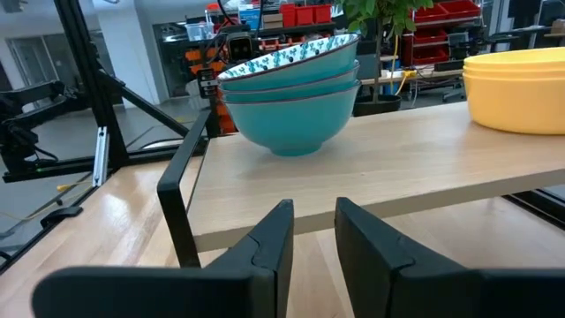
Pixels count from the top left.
1. How far to the side of the end effector does the bright yellow mini bowl at [542, 74] lie in millimetres? Return JSON. Use signs: + is right.
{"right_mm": 185}
2. How far forward until the jaws are level with the bright yellow mini bowl at [542, 74] in millimetres? Return JSON.
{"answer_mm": 127}
3. In the wrist cam, what up/down offset separates the end effector's pointing axis from the bright yellow mini bowl at [542, 74] in millimetres? Return JSON. Count down as positive.
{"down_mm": -43}
